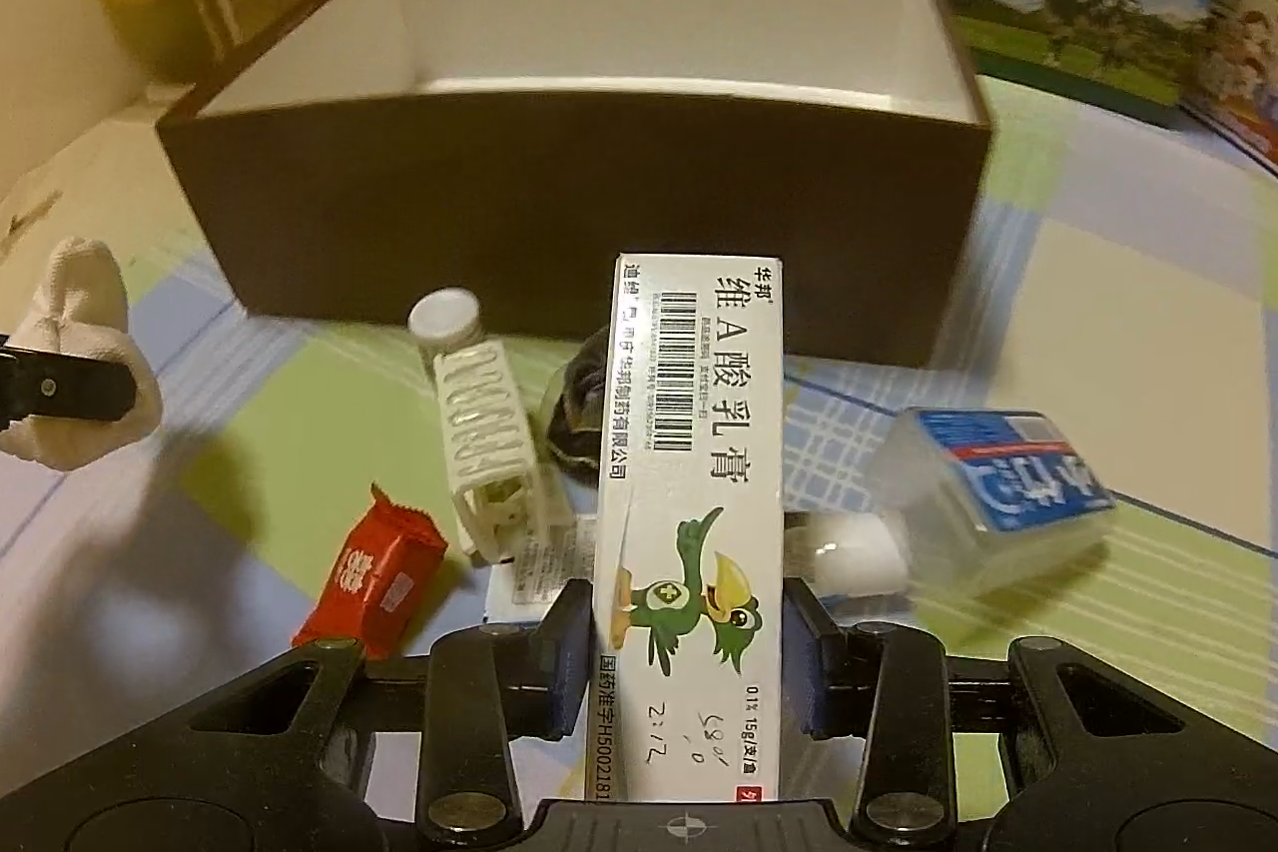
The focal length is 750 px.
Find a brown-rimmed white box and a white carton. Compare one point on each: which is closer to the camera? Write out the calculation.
Brown-rimmed white box: at (489, 111), depth: about 23.9 cm
White carton: at (684, 715), depth: about 11.7 cm
Comparison: 11.7 < 23.9
Closer: white carton
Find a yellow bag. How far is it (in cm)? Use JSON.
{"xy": [174, 30], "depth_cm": 113.8}
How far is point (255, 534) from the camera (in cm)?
26.6
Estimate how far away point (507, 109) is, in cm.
23.7
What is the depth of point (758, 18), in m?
0.428
